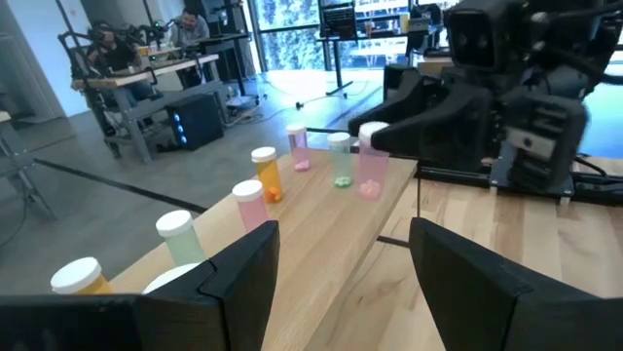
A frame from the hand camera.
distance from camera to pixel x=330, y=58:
4.71m
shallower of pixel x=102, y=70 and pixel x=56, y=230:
Pixel x=56, y=230
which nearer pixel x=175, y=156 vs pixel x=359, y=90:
Pixel x=175, y=156
